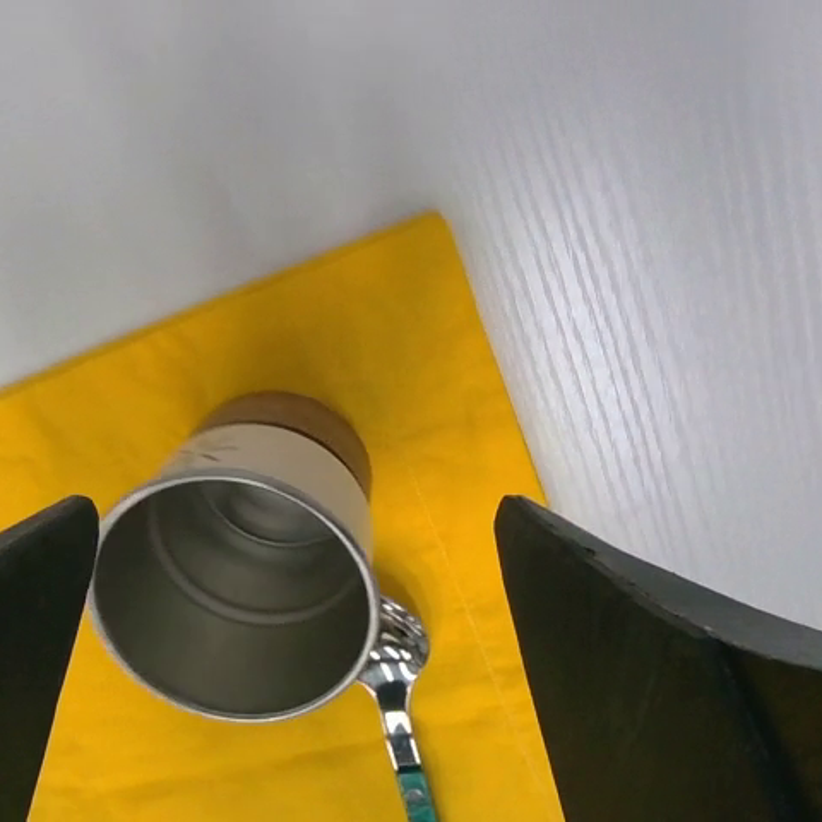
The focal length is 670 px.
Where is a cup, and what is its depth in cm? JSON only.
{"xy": [233, 598], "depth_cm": 22.5}
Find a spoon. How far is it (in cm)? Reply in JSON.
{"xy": [401, 651], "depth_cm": 25.9}
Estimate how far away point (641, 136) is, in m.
0.20
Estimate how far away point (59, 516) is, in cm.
12.7
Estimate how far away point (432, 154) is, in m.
0.21
